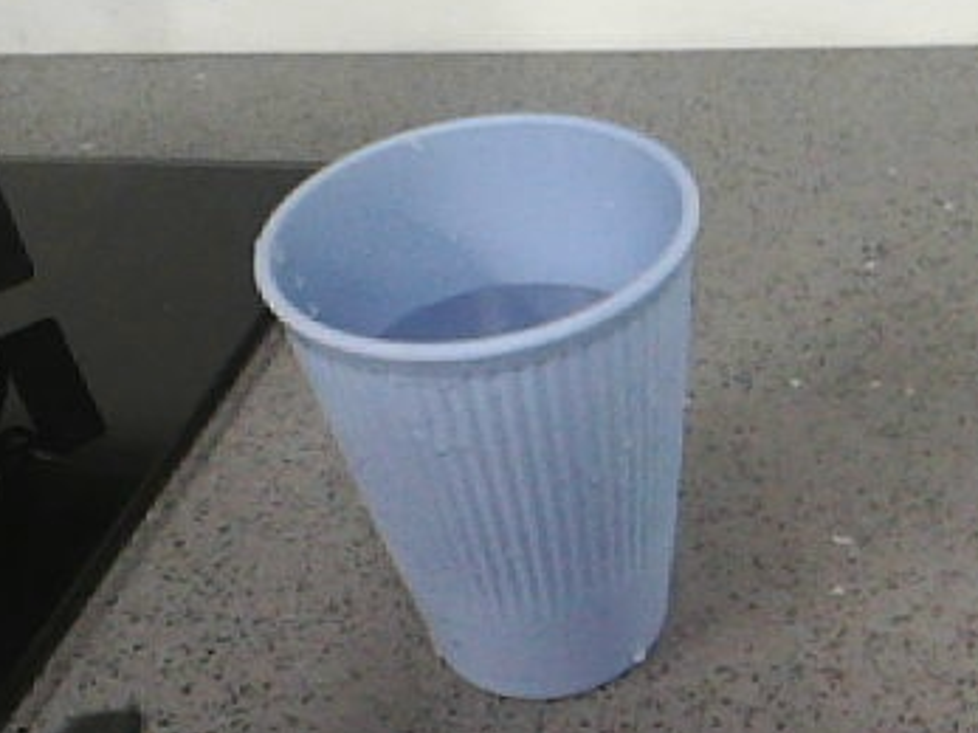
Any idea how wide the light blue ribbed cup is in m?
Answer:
0.070
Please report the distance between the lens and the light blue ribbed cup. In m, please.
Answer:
0.234
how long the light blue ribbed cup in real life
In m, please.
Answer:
0.119
